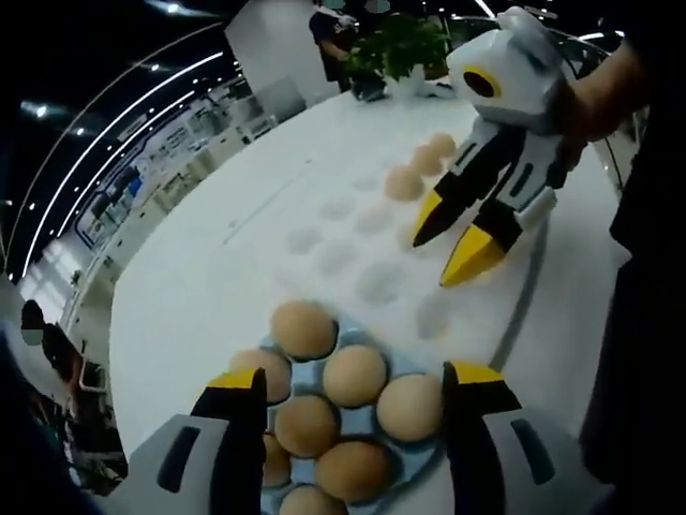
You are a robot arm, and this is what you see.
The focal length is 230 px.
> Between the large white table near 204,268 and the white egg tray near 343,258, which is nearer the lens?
Should be the white egg tray.
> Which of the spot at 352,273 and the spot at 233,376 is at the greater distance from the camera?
That's the spot at 352,273.
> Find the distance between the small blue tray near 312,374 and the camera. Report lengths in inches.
Its depth is about 5.3 inches.
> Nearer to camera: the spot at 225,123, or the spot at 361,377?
The spot at 361,377, it seems.
